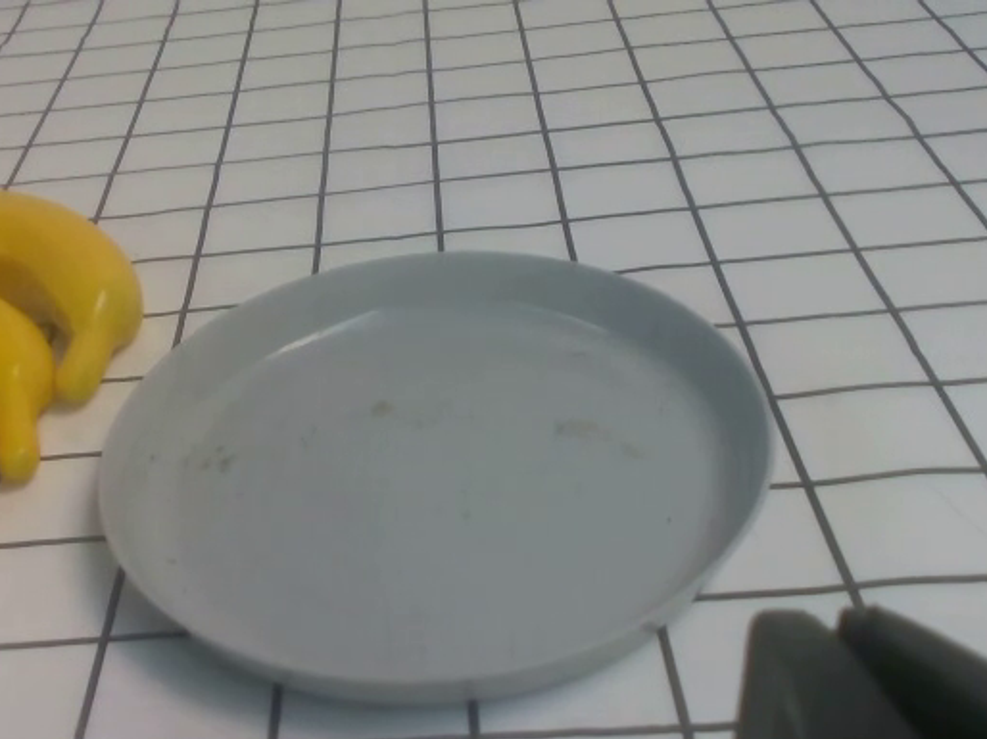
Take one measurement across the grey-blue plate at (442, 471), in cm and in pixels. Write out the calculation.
Real size ≈ 18.8 cm
Edges: (100, 495), (769, 461)
Apparent size = √((769 − 100)² + (495 − 461)²) = 670 px
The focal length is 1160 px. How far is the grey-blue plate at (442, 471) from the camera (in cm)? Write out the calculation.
Depth = focal length × real size / apparent size = 1160 × 18.8 / 670 = 32.5 cm
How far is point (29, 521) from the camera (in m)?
0.358
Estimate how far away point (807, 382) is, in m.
0.365
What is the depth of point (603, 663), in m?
0.286
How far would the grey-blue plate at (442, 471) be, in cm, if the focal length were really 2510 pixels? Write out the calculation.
Depth = focal length × real size / apparent size = 2510 × 18.8 / 670 = 70.4 cm
